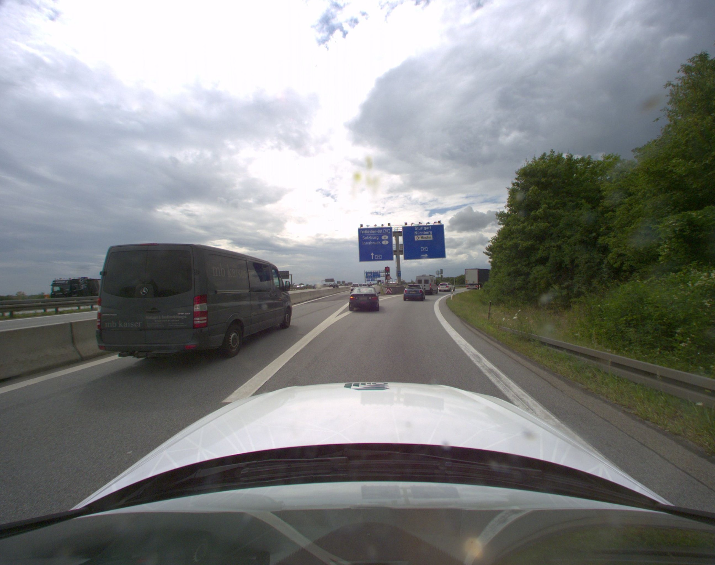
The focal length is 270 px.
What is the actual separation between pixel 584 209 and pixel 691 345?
388 inches

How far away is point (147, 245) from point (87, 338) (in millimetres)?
1397

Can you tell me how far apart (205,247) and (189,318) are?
1418mm

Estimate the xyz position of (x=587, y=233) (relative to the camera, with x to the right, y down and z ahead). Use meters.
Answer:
(10.33, -2.16, 12.29)

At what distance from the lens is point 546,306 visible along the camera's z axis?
12915mm

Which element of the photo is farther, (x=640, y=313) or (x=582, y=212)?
(x=582, y=212)

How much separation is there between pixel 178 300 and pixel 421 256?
42.6m

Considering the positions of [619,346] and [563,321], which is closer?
[619,346]

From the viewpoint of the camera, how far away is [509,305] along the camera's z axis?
14.7 m

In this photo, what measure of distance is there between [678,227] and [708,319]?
8.01 feet

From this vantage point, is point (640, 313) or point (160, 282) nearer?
point (160, 282)

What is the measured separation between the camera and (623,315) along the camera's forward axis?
7.08 metres

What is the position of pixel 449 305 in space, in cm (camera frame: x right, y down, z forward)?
(555, 158, 1709)

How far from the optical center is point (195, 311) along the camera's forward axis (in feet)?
14.9

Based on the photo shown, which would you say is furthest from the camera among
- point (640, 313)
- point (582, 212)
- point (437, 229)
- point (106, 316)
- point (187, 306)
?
point (437, 229)

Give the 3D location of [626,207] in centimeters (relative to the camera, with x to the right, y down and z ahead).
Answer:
(963, -264, 977)

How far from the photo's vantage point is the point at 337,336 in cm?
763

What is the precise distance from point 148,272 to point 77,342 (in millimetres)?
1249

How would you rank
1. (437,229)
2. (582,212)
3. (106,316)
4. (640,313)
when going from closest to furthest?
(106,316)
(640,313)
(582,212)
(437,229)

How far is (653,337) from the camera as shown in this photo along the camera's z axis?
6.18m

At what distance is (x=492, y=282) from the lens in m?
22.9

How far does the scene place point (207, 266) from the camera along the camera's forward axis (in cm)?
498

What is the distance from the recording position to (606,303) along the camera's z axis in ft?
23.8
